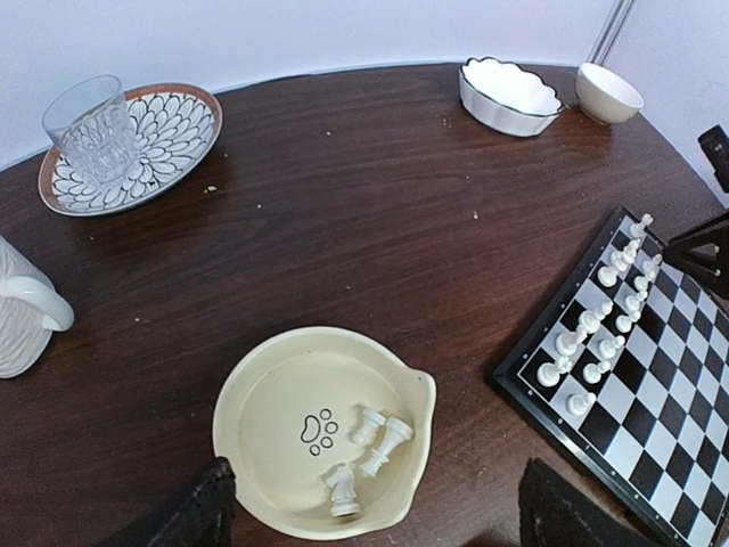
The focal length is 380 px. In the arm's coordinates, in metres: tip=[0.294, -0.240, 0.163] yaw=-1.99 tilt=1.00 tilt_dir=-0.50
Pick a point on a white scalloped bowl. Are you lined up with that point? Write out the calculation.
White scalloped bowl: at (522, 116)
Where the gripper would land if lowered vertically: (350, 493)
Gap right in the image ≈ 0.180 m
Gap up in the image ≈ 0.370 m
Image right, in the arm's axes = (cos(yaw), sin(yaw)) = (cos(-1.99), sin(-1.99)) = (-0.407, -0.913)
Image up, in the arm's axes = (-sin(yaw), cos(yaw)) = (0.913, -0.407)
Move = gap right · image right + gap up · image up = 0.180 · (-0.407, -0.913) + 0.370 · (0.913, -0.407) = (0.265, -0.315) m
New position = tip + move = (0.294, -0.240) + (0.265, -0.315) = (0.559, -0.555) m
Distance to move = √(0.265² + (-0.315)²) = 0.412 m
Lined up (within 0.02 m)? 0.412 ≥ 0.02, so no
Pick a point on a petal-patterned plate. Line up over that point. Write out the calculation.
Petal-patterned plate: at (175, 116)
Where the gripper would land if lowered vertically: (350, 493)
Gap right in the image ≈ -0.214 m
Gap up in the image ≈ 0.348 m
Image right, in the arm's axes = (cos(yaw), sin(yaw)) = (cos(-1.99), sin(-1.99)) = (-0.407, -0.913)
Image up, in the arm's axes = (-sin(yaw), cos(yaw)) = (0.913, -0.407)
Move = gap right · image right + gap up · image up = -0.214 · (-0.407, -0.913) + 0.348 · (0.913, -0.407) = (0.405, 0.054) m
New position = tip + move = (0.294, -0.240) + (0.405, 0.054) = (0.699, -0.186) m
Distance to move = √(0.405² + 0.054²) = 0.409 m
Lined up before moving (within 0.02 m)? 0.409 ≥ 0.02, so no
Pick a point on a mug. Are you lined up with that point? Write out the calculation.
Mug: at (47, 313)
Where the gripper would land if lowered vertically: (350, 493)
Gap right in the image ≈ -0.222 m
Gap up in the image ≈ 0.084 m
Image right, in the arm's axes = (cos(yaw), sin(yaw)) = (cos(-1.99), sin(-1.99)) = (-0.407, -0.913)
Image up, in the arm's axes = (-sin(yaw), cos(yaw)) = (0.913, -0.407)
Move = gap right · image right + gap up · image up = -0.222 · (-0.407, -0.913) + 0.084 · (0.913, -0.407) = (0.167, 0.168) m
New position = tip + move = (0.294, -0.240) + (0.167, 0.168) = (0.461, -0.072) m
Distance to move = √(0.167² + 0.168²) = 0.237 m
Lined up (within 0.02 m)? 0.237 ≥ 0.02, so no
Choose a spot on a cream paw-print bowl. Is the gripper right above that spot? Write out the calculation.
Cream paw-print bowl: at (292, 399)
Where the gripper would land if lowered vertically: (350, 493)
Gap right in the image ≈ -0.039 m
Gap up in the image ≈ 0.059 m
Image right, in the arm's axes = (cos(yaw), sin(yaw)) = (cos(-1.99), sin(-1.99)) = (-0.407, -0.913)
Image up, in the arm's axes = (-sin(yaw), cos(yaw)) = (0.913, -0.407)
Move = gap right · image right + gap up · image up = -0.039 · (-0.407, -0.913) + 0.059 · (0.913, -0.407) = (0.070, 0.012) m
New position = tip + move = (0.294, -0.240) + (0.070, 0.012) = (0.364, -0.228) m
Distance to move = √(0.070² + 0.012²) = 0.071 m
Lined up (within 0.02 m)? 0.071 ≥ 0.02, so no
